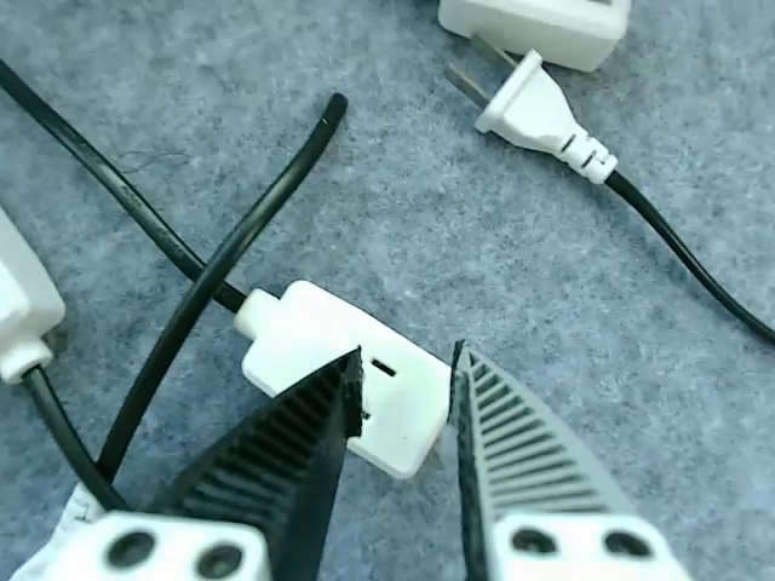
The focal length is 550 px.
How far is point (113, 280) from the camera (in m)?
0.149
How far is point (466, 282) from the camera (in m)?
0.159
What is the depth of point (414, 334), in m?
0.156
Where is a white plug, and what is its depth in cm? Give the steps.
Location: (299, 332)
Edge pixels: (243, 306), (439, 433)
Apparent size = √((439 - 243)² + (433 - 306)²) = 234 px
Real size ≈ 5.9 cm
Depth = focal length · real size / apparent size = 550 · 5.9 / 234 = 13.9 cm
